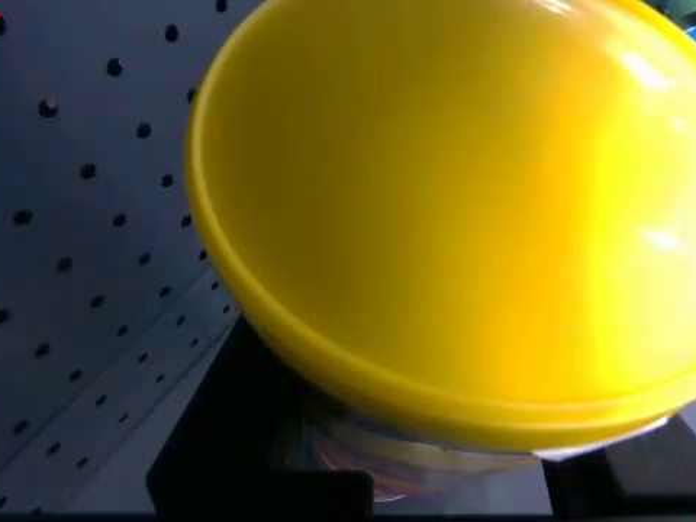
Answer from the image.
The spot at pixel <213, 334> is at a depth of 27.8 centimetres.
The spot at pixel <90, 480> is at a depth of 23.4 centimetres.
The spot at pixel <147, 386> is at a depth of 25.1 centimetres.
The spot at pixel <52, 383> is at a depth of 20.7 centimetres.
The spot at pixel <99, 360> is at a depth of 22.3 centimetres.
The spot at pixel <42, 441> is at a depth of 21.3 centimetres.
